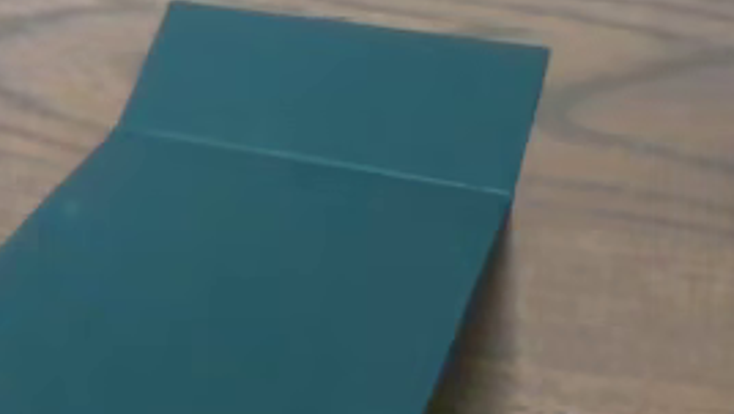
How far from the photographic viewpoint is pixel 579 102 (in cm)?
40.0

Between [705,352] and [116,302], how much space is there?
9.20 inches

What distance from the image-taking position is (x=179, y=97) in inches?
17.85

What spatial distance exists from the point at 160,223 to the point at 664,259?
0.21 meters

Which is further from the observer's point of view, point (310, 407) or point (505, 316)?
point (505, 316)

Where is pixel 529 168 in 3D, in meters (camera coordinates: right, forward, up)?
(0.073, 0.392, 0.017)

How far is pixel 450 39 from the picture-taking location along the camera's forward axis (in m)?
0.43

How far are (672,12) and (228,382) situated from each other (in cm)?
26.0

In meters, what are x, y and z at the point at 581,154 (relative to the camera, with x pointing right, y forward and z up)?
(0.096, 0.389, 0.023)

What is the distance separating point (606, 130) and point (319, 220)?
0.13 meters

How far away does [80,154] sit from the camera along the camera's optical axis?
1.492 feet

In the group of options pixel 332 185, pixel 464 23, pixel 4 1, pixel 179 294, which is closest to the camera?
pixel 179 294

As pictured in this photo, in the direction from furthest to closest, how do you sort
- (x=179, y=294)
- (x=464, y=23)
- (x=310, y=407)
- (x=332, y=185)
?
(x=464, y=23), (x=332, y=185), (x=179, y=294), (x=310, y=407)

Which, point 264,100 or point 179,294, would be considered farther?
point 264,100

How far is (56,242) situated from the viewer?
1.273 ft

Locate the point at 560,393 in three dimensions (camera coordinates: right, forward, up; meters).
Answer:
(0.078, 0.347, -0.075)

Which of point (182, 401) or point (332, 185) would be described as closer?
point (182, 401)

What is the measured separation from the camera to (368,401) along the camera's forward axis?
307 millimetres

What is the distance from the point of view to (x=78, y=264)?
1.234 ft

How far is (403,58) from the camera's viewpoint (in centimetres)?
43.2

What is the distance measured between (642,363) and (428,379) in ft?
0.31

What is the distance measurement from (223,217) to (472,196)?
0.356 ft

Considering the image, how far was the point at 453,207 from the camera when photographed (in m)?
0.38
